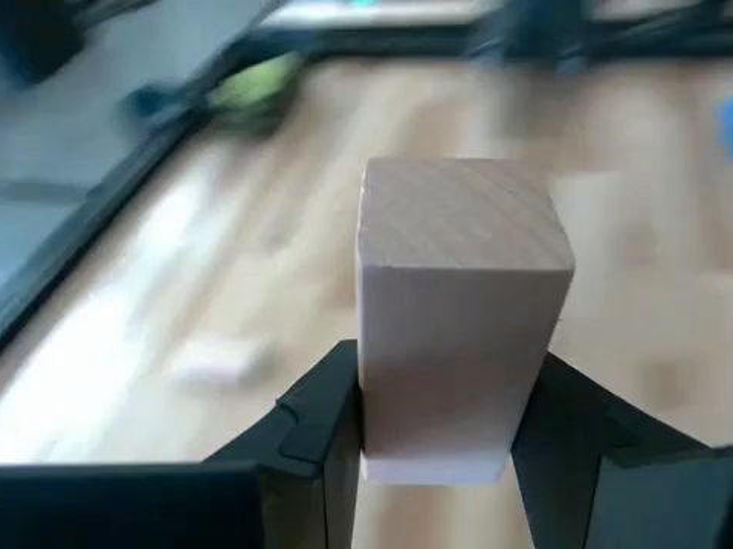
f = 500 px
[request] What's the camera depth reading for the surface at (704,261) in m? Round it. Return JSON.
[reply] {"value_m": 0.34}
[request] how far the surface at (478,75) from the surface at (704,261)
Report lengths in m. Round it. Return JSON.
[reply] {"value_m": 0.33}
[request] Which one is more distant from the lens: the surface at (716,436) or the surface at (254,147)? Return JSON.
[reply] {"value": "surface at (254,147)"}
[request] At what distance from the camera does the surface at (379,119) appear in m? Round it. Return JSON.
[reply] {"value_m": 0.54}
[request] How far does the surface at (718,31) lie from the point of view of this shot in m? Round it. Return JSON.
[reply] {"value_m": 0.51}
